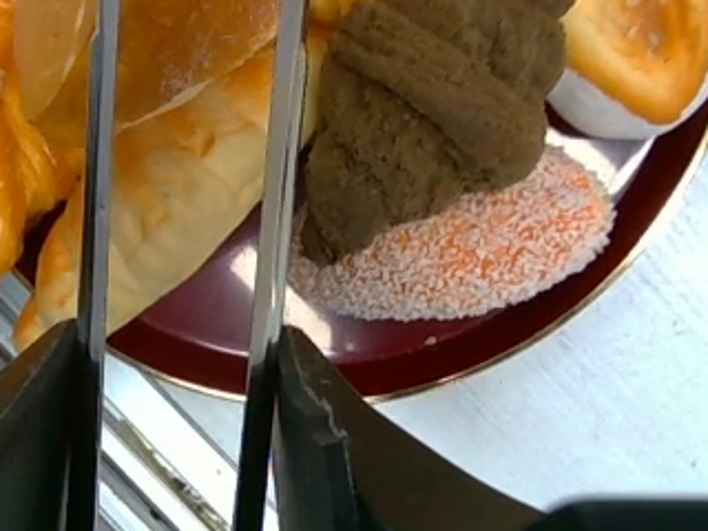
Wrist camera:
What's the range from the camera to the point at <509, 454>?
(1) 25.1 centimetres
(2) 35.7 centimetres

2

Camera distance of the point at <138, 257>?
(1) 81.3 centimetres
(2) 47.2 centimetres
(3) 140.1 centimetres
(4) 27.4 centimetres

4

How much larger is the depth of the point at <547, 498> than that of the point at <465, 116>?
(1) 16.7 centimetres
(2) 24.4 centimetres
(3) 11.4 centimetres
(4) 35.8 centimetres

3

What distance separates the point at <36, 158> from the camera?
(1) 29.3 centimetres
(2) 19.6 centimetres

1

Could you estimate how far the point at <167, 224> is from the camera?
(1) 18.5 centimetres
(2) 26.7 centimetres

2

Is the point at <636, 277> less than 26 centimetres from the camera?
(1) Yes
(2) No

2

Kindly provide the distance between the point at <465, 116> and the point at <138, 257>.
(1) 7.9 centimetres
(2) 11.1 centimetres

2

